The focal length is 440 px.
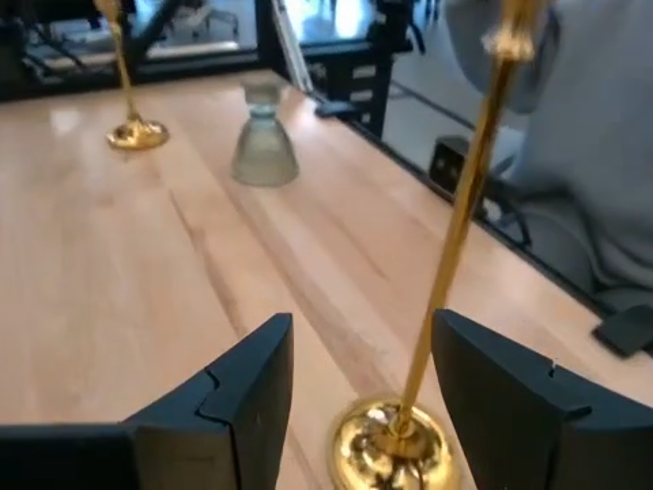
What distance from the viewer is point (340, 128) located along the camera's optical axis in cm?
54.1

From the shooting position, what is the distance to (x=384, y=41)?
77.5 centimetres

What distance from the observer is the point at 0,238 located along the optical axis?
1.135 feet

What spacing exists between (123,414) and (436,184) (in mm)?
320

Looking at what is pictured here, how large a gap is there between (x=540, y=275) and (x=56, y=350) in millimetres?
342

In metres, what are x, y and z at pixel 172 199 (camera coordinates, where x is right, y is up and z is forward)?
(-0.142, 0.042, 0.402)

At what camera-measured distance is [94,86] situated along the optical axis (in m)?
0.60

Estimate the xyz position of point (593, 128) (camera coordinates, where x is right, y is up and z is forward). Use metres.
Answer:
(0.379, 0.165, 0.627)

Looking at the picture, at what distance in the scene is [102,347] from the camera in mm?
268

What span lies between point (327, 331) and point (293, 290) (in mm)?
45

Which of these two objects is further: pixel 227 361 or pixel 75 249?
pixel 75 249

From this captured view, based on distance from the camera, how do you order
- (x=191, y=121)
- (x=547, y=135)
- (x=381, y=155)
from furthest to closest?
(x=547, y=135) > (x=191, y=121) > (x=381, y=155)

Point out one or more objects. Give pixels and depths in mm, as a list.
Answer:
- stem (459, 233): 126 mm

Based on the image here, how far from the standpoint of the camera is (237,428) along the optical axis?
0.06 m

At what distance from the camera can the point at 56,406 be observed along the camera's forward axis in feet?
0.77

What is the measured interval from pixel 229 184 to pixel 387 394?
262 millimetres

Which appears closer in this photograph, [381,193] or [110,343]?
[110,343]

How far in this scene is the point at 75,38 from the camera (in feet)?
2.17
